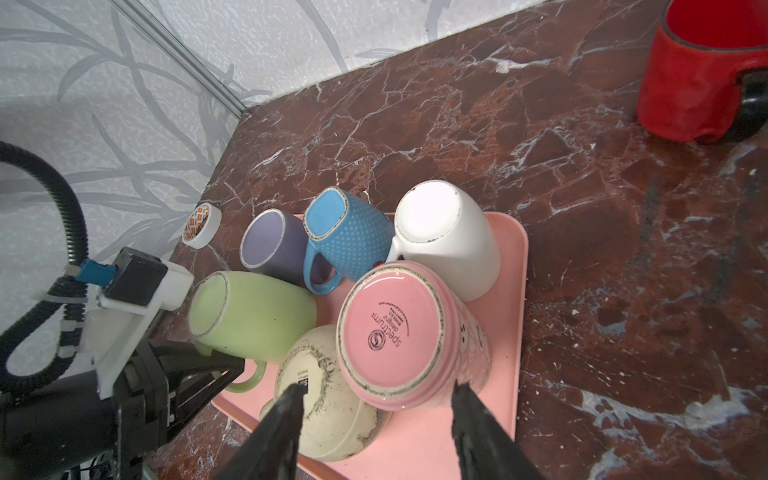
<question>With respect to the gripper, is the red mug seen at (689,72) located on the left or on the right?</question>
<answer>That's right.</answer>
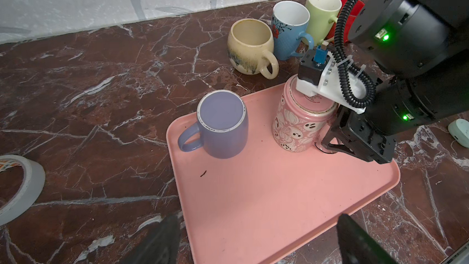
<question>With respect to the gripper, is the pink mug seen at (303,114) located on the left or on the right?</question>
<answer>That's right.</answer>
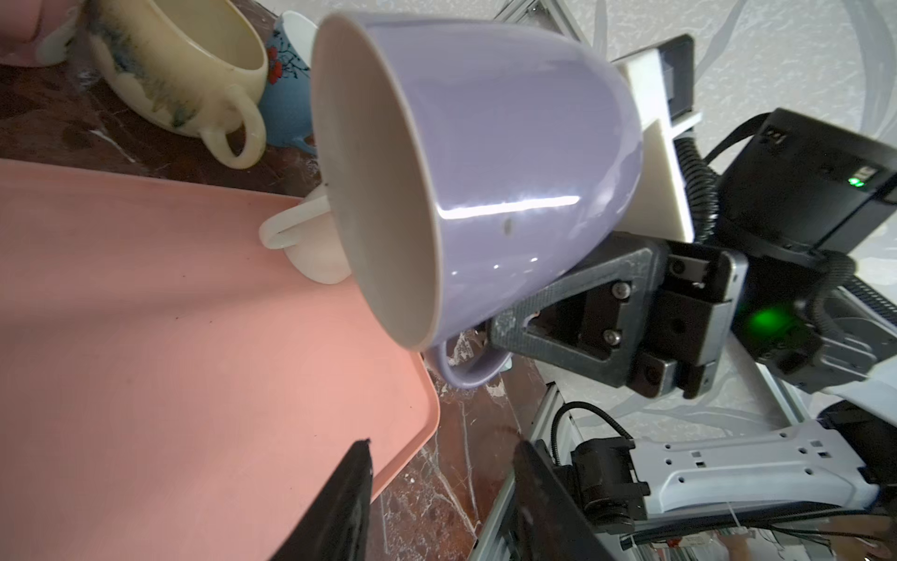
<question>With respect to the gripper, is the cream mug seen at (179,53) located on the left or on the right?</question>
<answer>That's left.</answer>
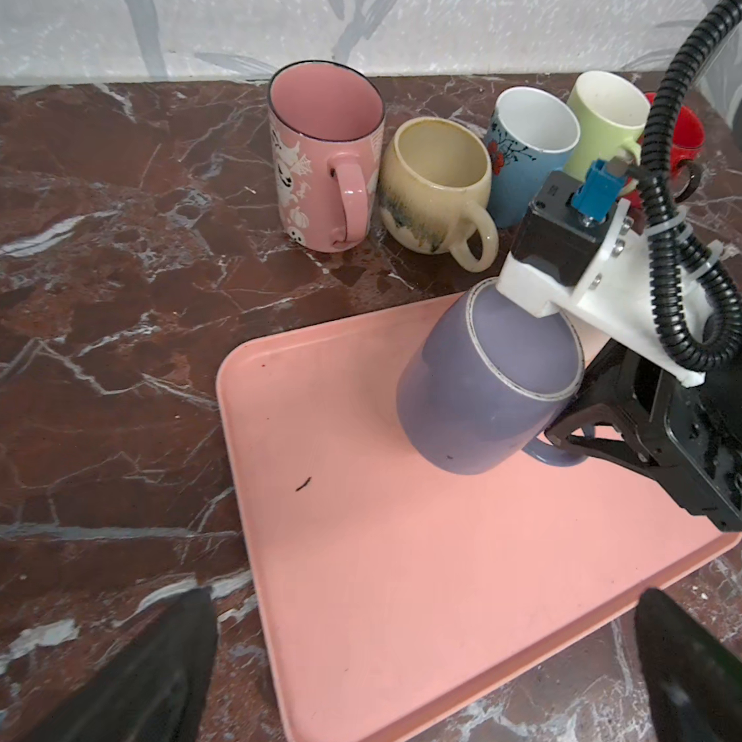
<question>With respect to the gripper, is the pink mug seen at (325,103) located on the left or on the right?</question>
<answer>That's left.</answer>
